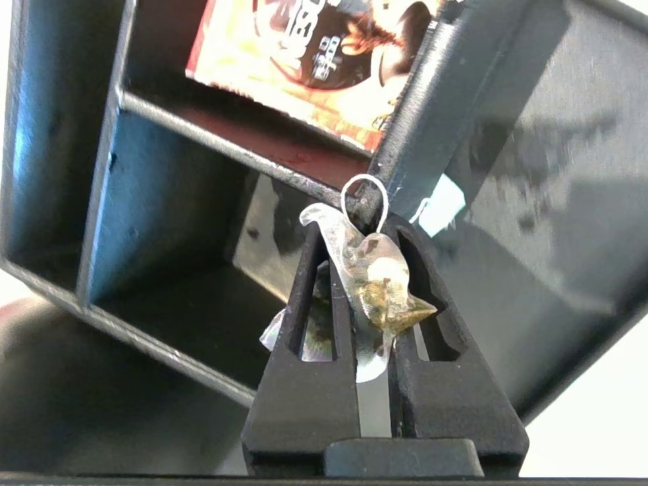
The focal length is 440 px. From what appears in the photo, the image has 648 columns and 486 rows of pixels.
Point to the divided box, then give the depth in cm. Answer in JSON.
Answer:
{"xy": [113, 223], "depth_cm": 15.3}

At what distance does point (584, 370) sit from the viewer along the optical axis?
0.637ft

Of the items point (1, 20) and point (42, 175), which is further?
point (1, 20)

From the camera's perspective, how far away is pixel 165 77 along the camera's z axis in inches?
5.68

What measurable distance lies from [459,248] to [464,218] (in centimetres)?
1.4

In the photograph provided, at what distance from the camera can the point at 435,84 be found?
11.1 cm

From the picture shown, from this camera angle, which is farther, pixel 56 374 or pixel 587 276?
pixel 587 276

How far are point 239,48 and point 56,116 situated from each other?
6.7 cm

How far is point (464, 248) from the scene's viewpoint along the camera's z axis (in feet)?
0.639

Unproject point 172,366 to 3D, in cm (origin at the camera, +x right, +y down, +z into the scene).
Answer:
(-5.4, 4.4, 15.7)

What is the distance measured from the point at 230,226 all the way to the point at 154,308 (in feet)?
0.194

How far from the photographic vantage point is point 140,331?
0.157 meters

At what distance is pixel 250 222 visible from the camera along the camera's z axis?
0.702ft

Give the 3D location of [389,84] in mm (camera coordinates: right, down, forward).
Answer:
(22, -52, 145)

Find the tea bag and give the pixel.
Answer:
(377, 283)

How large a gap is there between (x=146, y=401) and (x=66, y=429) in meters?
0.028

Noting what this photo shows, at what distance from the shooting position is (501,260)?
0.626ft

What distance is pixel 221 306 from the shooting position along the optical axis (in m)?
0.190

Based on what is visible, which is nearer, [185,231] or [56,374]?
[56,374]
